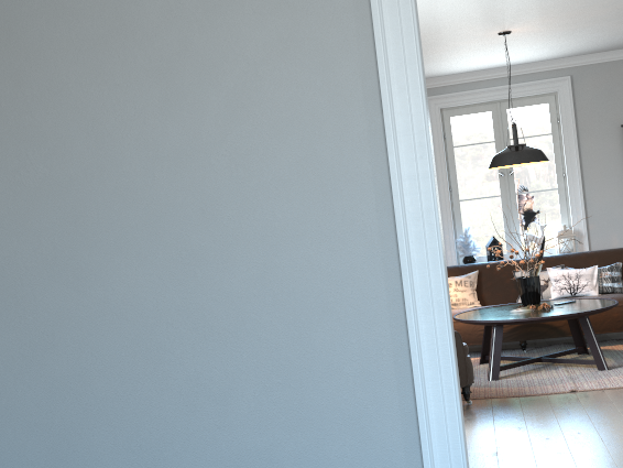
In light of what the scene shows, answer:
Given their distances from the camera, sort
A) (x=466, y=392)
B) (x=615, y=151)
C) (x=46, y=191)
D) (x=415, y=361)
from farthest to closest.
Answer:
1. (x=615, y=151)
2. (x=466, y=392)
3. (x=46, y=191)
4. (x=415, y=361)

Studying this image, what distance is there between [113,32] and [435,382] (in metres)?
1.55

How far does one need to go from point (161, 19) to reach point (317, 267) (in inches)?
37.9

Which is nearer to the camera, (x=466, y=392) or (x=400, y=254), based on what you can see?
(x=400, y=254)

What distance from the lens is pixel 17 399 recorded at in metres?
3.33

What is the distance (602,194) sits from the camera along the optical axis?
9.99 metres

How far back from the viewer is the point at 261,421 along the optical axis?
126 inches

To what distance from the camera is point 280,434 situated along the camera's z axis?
3.18 metres

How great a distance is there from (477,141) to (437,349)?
290 inches

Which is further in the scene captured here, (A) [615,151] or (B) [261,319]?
(A) [615,151]

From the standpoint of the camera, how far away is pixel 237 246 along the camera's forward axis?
3191 mm

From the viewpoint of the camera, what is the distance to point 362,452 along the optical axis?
314 cm

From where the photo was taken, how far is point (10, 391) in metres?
3.33

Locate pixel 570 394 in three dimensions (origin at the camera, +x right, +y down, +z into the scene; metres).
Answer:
(1.79, 1.12, 6.85)

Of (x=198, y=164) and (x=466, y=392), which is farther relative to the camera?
(x=466, y=392)

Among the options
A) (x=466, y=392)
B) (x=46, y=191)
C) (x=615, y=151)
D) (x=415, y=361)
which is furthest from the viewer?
(x=615, y=151)

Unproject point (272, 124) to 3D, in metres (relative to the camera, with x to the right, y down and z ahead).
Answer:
(-0.13, -0.35, 3.16)

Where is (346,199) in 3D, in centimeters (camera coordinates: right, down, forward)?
(11, -11, 313)

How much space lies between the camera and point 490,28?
25.5 feet

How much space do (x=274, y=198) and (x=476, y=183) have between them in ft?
23.9

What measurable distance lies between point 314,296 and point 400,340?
1.01 feet

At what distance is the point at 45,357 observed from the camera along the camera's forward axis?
331 centimetres

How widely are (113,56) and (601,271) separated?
692 cm
